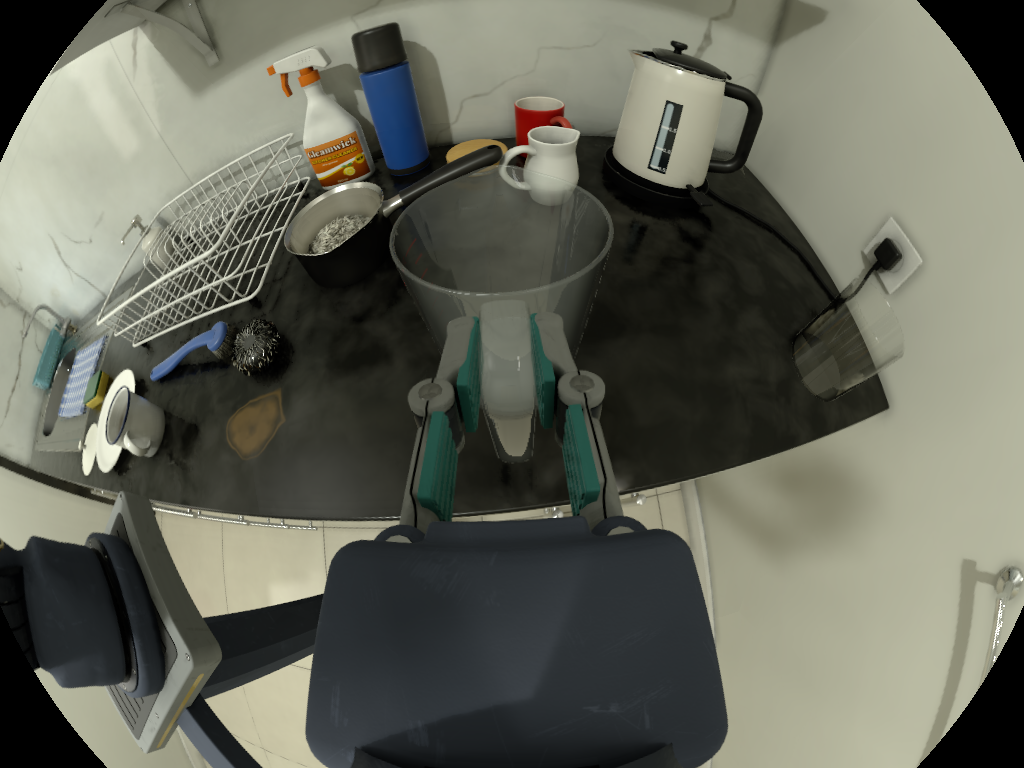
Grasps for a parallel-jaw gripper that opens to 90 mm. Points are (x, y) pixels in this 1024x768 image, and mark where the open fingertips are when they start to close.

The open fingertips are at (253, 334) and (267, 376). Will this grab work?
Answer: Yes

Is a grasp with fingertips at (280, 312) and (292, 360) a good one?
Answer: No

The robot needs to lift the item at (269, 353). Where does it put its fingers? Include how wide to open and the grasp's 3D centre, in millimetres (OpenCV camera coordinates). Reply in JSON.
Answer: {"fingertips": [[242, 382], [282, 323]], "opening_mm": 90, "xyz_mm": [-306, -39, 332]}

